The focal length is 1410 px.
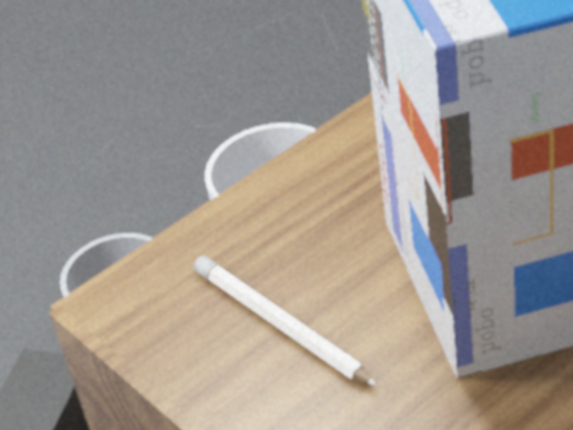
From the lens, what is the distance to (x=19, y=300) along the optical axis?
983mm

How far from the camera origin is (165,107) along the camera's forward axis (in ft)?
3.689

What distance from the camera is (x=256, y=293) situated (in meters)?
0.629

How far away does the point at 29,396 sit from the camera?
2.766ft

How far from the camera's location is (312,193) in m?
0.685
